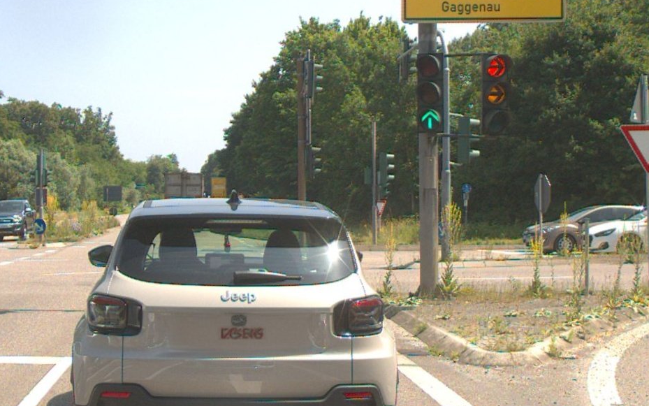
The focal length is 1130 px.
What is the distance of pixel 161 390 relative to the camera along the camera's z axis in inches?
215

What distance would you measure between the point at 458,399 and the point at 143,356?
423cm

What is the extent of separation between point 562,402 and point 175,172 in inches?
2634

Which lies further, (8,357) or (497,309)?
(497,309)

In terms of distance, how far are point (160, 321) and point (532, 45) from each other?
5415 cm

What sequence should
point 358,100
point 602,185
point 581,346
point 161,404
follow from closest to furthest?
point 161,404, point 581,346, point 602,185, point 358,100

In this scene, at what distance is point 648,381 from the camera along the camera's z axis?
1020cm

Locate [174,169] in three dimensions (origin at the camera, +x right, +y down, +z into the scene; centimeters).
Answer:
(-997, -213, 7484)

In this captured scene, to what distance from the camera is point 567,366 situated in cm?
1098

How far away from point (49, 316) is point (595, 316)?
719cm

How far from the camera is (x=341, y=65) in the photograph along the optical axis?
70.0 meters

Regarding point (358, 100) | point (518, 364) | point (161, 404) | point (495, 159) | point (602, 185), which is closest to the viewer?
point (161, 404)

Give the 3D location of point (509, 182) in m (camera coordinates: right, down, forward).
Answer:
(9.27, -1.00, 57.52)

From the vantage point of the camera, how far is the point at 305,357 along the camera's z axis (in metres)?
5.57

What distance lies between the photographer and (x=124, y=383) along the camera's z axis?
562 centimetres

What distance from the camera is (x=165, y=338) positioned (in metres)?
5.53

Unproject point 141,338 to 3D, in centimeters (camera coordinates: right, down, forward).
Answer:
(-93, 66, 567)

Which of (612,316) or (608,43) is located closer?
(612,316)

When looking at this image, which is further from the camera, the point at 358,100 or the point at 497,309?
the point at 358,100

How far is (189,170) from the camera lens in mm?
74877

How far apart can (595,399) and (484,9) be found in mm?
8679

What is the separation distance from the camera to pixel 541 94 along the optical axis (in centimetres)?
5583

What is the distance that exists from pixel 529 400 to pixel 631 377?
1.67 metres
